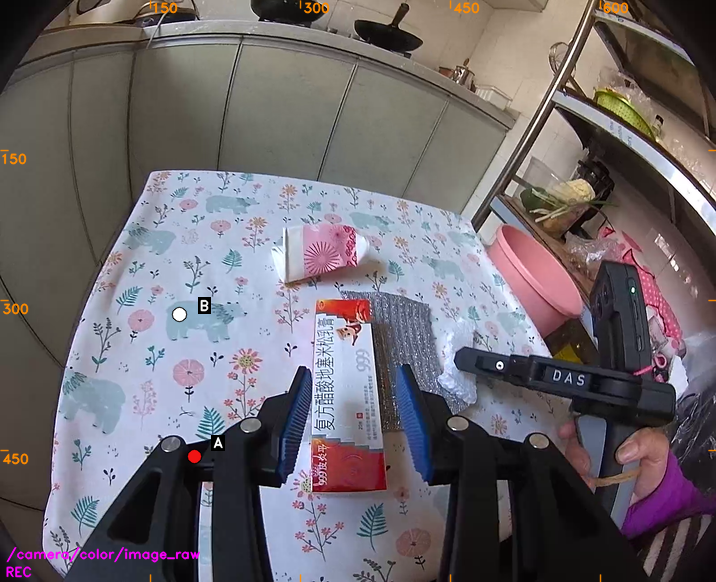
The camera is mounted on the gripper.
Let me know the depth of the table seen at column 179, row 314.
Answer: ~0.182 m
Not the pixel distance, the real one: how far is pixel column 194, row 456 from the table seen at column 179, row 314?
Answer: ~0.150 m
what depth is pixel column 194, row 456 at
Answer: ~0.066 m
